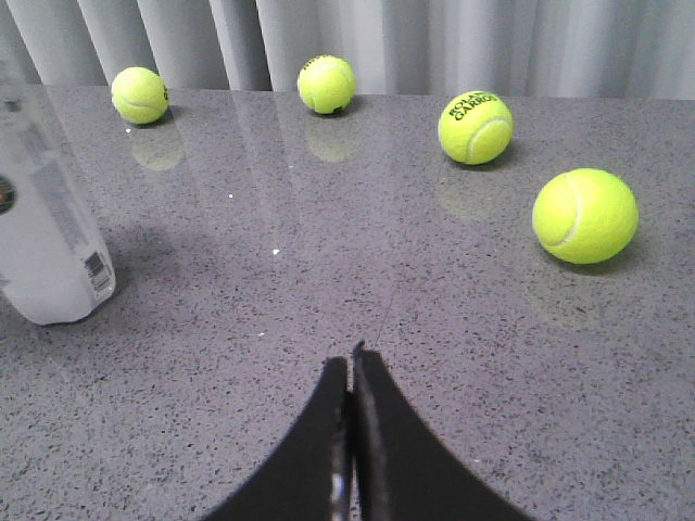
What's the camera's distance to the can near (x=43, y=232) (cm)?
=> Depth: 32.7 cm.
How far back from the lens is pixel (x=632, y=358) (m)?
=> Roughly 0.308 m from the viewpoint.
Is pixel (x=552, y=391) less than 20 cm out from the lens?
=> no
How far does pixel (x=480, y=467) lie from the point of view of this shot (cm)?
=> Roughly 26.4 cm.
